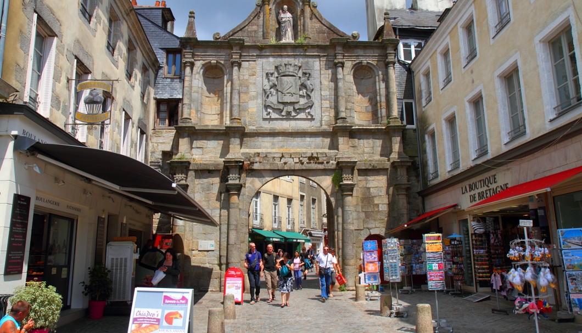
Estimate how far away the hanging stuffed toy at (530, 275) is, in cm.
657.4
